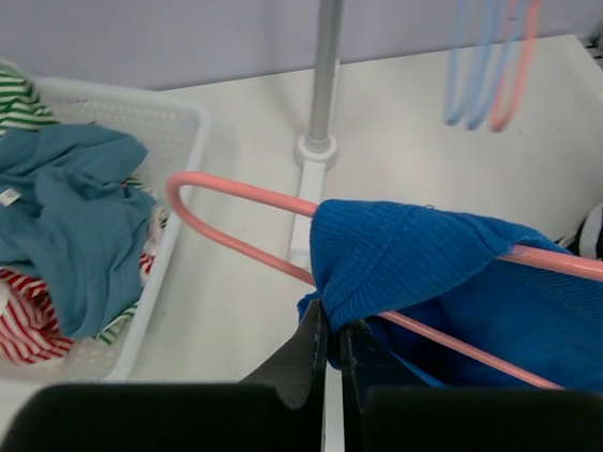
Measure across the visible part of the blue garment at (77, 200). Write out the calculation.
Physical span: about 22.8 cm
Edges: (77, 124), (77, 336)
Span in pixels = 336 - 124 = 212 px
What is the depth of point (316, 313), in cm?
13.3
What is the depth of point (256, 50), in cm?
62.4
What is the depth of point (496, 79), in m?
0.696
